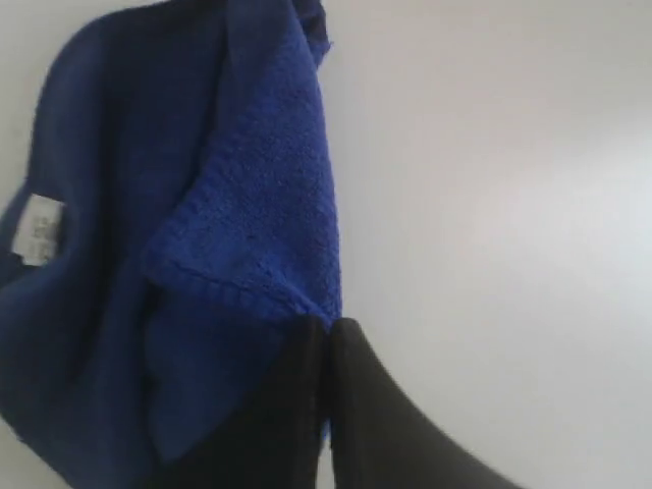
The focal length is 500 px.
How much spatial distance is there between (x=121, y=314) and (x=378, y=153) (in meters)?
0.157

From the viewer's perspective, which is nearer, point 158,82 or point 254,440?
point 254,440

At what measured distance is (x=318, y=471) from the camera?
0.256m

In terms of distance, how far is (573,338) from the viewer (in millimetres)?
300

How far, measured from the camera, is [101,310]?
218 millimetres

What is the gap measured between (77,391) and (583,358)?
271mm

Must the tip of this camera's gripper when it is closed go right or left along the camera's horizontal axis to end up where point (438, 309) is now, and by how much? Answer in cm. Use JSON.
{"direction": "right", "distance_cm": 6.4}

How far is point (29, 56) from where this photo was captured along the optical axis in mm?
244

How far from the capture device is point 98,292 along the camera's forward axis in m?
0.220

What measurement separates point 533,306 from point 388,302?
0.090 meters

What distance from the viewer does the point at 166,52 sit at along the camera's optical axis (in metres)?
0.251

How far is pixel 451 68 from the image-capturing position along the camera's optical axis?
30.2 cm

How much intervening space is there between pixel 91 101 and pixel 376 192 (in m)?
0.151

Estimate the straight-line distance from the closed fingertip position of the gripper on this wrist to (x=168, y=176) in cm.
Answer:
14.0

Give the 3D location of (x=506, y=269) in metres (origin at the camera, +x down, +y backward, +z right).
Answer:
(0.027, -0.295, 0.106)

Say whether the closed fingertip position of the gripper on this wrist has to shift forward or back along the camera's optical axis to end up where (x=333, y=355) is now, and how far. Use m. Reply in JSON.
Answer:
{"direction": "back", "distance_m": 0.023}

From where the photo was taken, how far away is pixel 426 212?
0.287 metres

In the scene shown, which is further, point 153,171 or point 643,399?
point 643,399

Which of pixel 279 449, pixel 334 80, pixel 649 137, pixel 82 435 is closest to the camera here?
pixel 279 449

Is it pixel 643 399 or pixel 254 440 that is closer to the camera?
pixel 254 440

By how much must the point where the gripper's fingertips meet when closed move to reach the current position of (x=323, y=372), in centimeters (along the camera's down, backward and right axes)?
(-0.2, 2.0, 0.0)

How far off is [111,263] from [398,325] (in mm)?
149

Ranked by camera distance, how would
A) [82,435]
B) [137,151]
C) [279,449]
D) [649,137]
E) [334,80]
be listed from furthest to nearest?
[649,137]
[334,80]
[137,151]
[82,435]
[279,449]

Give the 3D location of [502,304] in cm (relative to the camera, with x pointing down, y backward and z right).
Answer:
(4.6, -29.2, 10.3)

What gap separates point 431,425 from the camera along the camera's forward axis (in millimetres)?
74

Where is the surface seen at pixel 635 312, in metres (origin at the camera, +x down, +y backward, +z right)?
(0.055, -0.313, 0.191)

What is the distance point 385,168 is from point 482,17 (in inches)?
4.66
